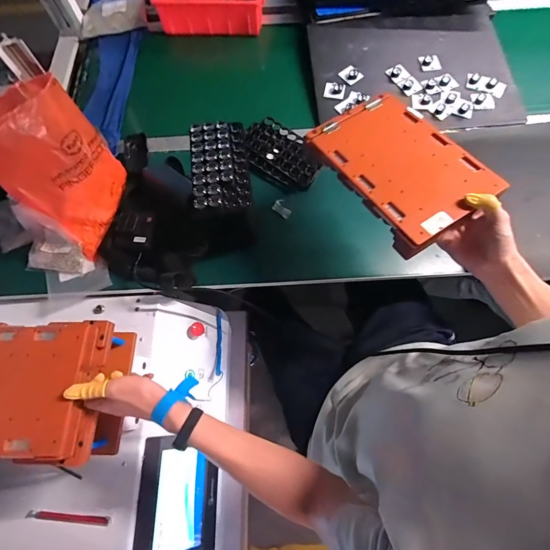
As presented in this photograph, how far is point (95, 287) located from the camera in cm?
63.6

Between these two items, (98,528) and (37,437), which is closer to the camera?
(37,437)

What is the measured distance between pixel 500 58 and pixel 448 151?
593 mm

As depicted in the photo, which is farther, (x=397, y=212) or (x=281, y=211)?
(x=281, y=211)

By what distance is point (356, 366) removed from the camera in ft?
1.913

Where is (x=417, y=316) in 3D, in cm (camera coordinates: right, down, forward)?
(29.9, 8.8, 67.3)

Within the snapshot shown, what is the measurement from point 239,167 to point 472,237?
0.380 meters

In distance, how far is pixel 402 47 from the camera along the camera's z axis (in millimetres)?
793

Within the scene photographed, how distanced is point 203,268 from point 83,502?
1.397 feet

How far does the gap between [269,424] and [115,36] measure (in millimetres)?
1302

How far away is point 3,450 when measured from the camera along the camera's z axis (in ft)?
1.296

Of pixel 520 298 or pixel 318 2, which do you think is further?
pixel 318 2

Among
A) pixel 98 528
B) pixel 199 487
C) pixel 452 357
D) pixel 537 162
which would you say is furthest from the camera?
pixel 537 162

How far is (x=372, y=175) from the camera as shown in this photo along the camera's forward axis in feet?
1.493

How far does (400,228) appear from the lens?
0.419 meters

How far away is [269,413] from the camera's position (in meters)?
1.174

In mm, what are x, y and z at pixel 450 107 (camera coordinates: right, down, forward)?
(396, -378, 724)

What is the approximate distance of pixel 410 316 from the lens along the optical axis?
0.677 m

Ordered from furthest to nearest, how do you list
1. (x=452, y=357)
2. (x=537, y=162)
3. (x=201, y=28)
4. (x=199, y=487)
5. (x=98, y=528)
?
(x=201, y=28) → (x=537, y=162) → (x=199, y=487) → (x=98, y=528) → (x=452, y=357)

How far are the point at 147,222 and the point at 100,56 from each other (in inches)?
23.87

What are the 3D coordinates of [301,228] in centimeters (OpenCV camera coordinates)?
(5.5, -9.8, 67.6)

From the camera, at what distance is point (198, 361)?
661mm

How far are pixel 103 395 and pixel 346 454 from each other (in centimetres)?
35.1
